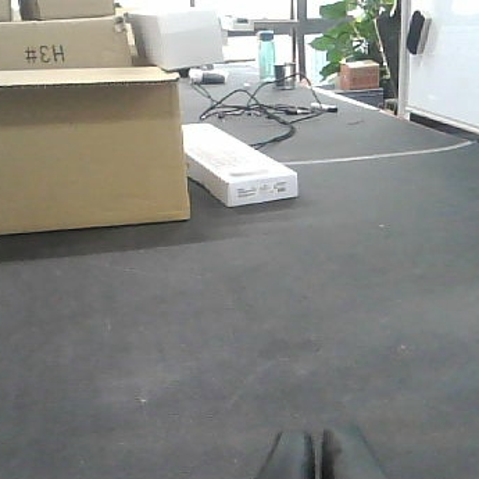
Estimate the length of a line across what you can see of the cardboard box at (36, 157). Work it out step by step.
Actual span ≈ 24.2 cm
Endpoints: (32, 73), (40, 230)
Span in pixels = √((40 − 32)² + (230 − 73)²) = 157 px
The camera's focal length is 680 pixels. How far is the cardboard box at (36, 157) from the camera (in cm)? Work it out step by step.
Depth = focal length × actual span ÷ span in pixels = 680 × 24.2 ÷ 157 = 104.8 cm
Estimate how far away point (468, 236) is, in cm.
106.0
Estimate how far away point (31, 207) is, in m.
1.058
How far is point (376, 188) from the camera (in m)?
1.322
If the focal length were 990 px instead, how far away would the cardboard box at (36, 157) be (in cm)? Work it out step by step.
Depth = focal length × actual span ÷ span in pixels = 990 × 24.2 ÷ 157 = 152.6 cm
